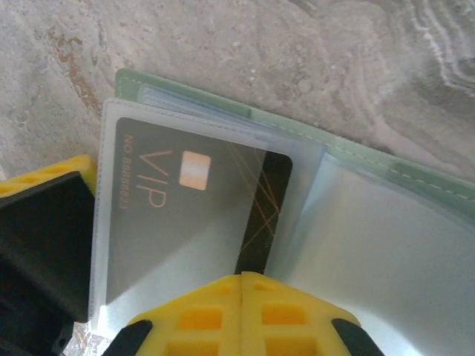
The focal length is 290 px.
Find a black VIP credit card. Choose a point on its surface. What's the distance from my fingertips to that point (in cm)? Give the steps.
Where the fingertips would meet: at (241, 288), depth ≈ 9.3 cm
Black VIP credit card: at (185, 185), depth ≈ 9.5 cm
Ahead = object depth - fingertip depth = 9.5 - 9.3 = 0.2 cm
Right of the fingertips ≈ -1.8 cm
Down from the fingertips ≈ -3.3 cm
Distance = √(ahead² + right² + down²) = √(0.2² + (-1.8)² + (-3.3)²) = 3.8 cm
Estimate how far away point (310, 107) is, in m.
0.09
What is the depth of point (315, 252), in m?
0.09
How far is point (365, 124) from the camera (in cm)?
7.9
